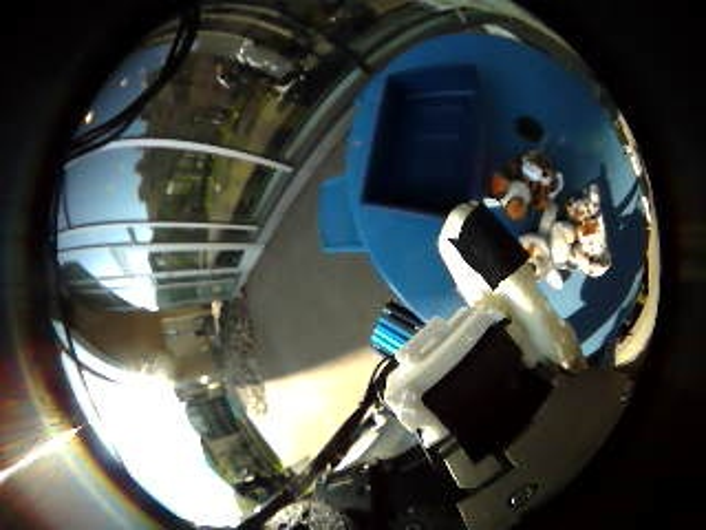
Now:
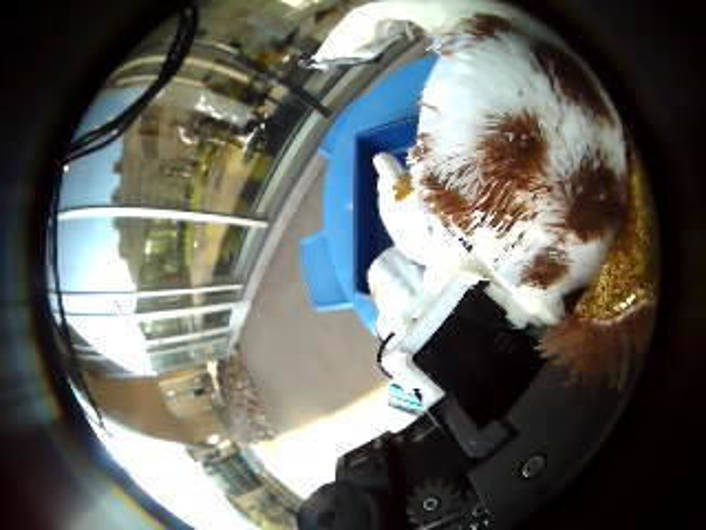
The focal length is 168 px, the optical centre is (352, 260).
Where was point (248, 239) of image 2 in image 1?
[271, 184]
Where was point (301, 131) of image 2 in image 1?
[339, 85]
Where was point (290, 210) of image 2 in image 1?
[316, 160]
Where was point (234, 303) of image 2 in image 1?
[248, 244]
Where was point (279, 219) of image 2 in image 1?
[304, 167]
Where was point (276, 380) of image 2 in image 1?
[275, 325]
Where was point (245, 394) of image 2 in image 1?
[242, 336]
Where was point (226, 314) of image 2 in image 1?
[238, 254]
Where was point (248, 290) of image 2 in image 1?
[263, 234]
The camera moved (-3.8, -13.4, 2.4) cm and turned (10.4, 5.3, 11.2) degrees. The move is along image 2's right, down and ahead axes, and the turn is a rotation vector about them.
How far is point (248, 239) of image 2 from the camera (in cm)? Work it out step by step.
Same point in image 1: (271, 184)
Lens distortion: too large to triangulate
Estimated depth ≈ 180.0 cm
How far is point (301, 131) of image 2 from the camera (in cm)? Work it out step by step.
Same point in image 1: (339, 85)
Lens distortion: too large to triangulate
Estimated depth ≈ 129.2 cm
